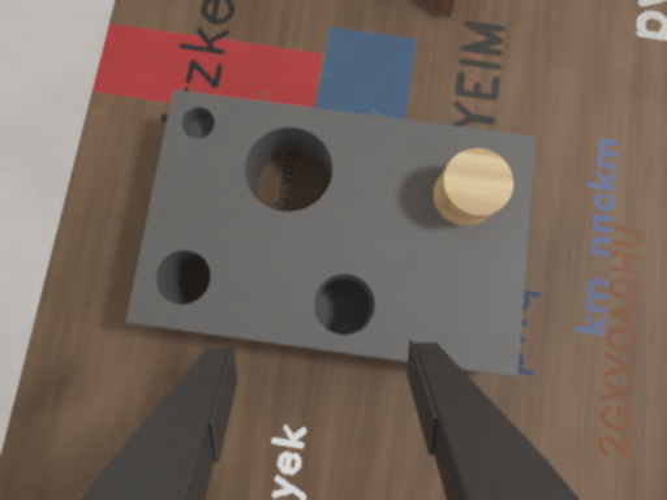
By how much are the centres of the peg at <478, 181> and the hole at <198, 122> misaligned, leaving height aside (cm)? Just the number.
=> 9.8
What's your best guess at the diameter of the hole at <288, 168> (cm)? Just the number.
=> 3.1
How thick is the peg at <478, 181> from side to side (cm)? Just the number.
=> 2.2
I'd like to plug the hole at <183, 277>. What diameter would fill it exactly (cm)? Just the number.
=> 1.9
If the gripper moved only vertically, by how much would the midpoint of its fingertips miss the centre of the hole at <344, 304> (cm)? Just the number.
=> 1.5
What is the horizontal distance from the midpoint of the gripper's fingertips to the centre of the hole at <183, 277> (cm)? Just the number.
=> 5.4
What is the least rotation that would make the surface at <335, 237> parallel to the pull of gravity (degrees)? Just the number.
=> 90
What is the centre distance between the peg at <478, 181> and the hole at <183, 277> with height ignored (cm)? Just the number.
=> 10.1
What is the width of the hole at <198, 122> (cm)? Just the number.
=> 1.2
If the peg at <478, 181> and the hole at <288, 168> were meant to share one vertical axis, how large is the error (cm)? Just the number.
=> 6.2
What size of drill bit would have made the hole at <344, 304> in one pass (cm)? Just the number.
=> 2.1
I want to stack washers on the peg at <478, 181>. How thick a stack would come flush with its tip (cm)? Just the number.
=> 1.6
